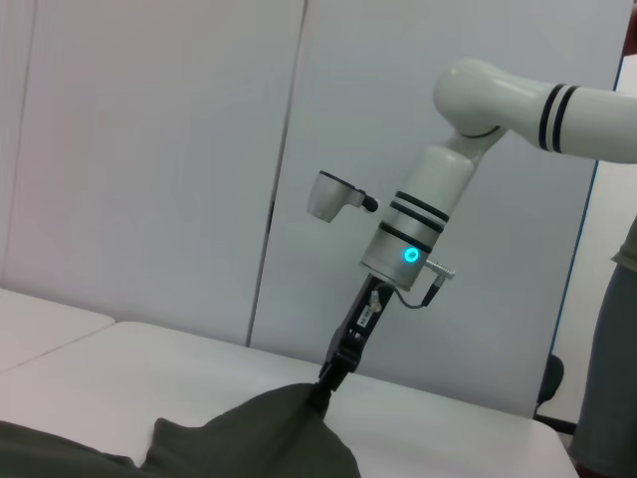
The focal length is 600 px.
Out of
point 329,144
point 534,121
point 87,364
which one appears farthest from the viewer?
point 329,144

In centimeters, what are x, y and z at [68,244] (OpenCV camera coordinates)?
(-35.5, 0.2, 89.1)

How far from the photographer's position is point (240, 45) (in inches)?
31.84

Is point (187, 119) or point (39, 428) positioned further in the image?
point (187, 119)

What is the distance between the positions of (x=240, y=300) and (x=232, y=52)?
337 mm

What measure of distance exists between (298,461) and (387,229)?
0.218m

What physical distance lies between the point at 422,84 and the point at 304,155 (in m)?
0.177

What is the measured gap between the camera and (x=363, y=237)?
31.78 inches

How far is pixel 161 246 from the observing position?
2.833ft

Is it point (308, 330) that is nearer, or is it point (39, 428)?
point (39, 428)

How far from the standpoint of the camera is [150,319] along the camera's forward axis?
2.874 ft

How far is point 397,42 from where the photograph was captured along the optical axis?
30.22 inches

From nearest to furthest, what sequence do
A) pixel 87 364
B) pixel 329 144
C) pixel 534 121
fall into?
pixel 534 121
pixel 87 364
pixel 329 144

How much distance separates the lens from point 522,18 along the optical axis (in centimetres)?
73.5

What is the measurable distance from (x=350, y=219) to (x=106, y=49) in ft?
1.358

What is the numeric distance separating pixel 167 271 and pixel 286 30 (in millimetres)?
368

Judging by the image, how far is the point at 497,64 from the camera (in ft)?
2.446

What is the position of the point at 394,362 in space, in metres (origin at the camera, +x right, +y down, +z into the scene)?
(0.112, 0.162, 0.817)

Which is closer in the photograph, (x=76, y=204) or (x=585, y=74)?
(x=585, y=74)

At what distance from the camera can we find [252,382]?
718 millimetres

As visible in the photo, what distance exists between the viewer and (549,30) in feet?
2.396

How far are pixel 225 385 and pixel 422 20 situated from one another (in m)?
0.503

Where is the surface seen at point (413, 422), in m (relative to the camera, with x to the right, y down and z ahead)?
(0.114, 0.202, 0.684)
